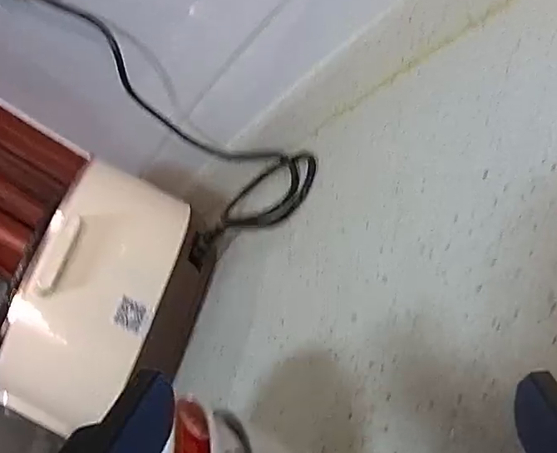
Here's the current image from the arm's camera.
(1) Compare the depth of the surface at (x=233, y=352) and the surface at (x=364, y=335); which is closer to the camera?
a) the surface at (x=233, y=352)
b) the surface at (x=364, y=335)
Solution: b
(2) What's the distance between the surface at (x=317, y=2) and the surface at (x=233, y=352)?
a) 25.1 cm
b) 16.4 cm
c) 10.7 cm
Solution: a
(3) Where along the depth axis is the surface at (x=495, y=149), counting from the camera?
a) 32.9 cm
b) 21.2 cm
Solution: b
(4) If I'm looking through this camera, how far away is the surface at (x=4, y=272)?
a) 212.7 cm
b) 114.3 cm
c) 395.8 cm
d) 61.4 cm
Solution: d
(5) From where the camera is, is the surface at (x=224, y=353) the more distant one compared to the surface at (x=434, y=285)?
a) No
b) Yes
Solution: b
